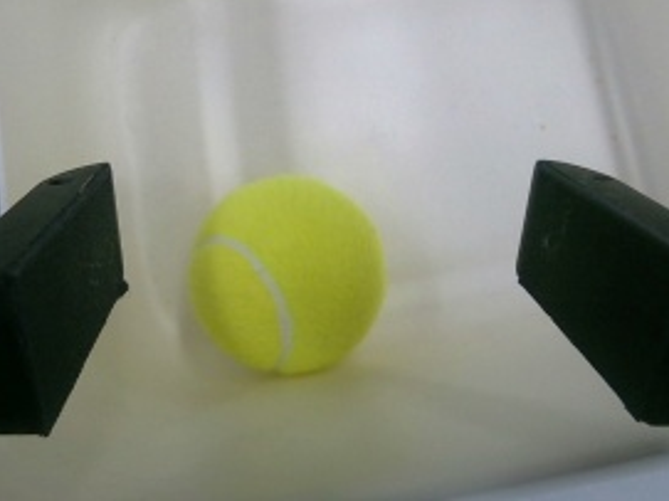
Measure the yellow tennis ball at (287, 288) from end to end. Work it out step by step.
Physical size ≈ 7.1 cm
Edge pixels: (287, 176), (287, 373)
Size in pixels = 373 − 176 = 197 px
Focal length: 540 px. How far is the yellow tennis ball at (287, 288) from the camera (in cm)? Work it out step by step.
Distance from the camera = focal length × physical size / size in pixels = 540 × 7.1 / 197 = 19.5 cm
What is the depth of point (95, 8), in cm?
21.9
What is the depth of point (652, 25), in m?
0.23
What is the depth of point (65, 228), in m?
0.08
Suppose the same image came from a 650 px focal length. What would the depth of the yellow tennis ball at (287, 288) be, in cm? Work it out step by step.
Distance from the camera = focal length × physical size / size in pixels = 650 × 7.1 / 197 = 23.4 cm
